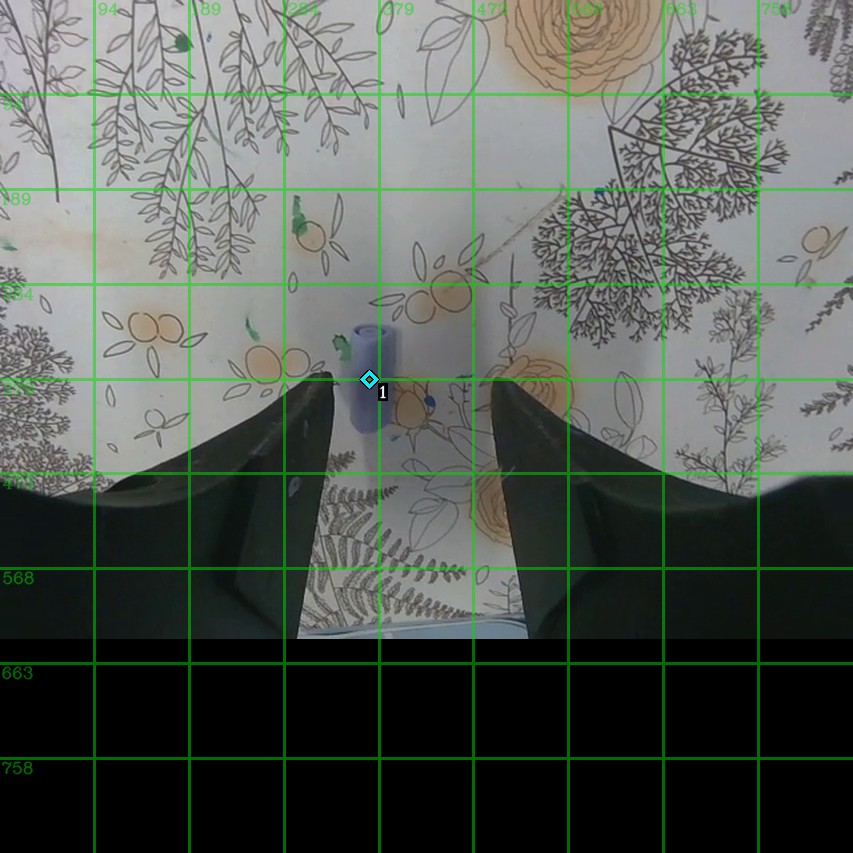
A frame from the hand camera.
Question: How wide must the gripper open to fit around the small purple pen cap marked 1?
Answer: 1.5 cm.

